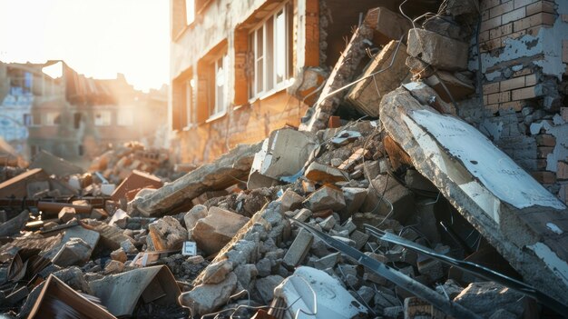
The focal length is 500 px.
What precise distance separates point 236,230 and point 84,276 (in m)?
1.22

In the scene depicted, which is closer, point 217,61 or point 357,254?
point 357,254

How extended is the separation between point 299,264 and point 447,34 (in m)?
2.58

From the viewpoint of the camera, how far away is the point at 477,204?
3.00m

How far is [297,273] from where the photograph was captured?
9.77 ft

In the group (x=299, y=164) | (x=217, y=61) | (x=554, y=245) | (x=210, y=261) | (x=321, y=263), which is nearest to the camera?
(x=554, y=245)

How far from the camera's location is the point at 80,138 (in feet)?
113

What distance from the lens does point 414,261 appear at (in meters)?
3.41

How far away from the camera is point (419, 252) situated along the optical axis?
297 cm

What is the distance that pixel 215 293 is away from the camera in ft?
9.70

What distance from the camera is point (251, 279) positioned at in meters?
3.17

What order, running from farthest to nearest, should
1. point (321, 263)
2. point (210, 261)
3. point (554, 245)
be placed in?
point (210, 261), point (321, 263), point (554, 245)

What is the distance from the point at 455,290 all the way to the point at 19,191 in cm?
773

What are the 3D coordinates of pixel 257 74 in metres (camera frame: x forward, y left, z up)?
(10.41, 0.56, 1.78)

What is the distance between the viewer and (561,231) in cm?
295

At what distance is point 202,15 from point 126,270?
35.2ft

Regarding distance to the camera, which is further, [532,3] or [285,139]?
[285,139]

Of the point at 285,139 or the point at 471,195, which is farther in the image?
the point at 285,139

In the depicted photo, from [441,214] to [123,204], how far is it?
483 centimetres

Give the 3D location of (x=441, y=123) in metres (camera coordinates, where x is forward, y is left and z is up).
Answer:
(3.82, -1.20, 0.28)

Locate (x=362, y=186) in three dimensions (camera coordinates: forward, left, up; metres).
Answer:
(4.34, -0.68, -0.24)

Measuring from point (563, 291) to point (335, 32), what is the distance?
5879 millimetres

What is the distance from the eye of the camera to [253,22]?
10172 mm
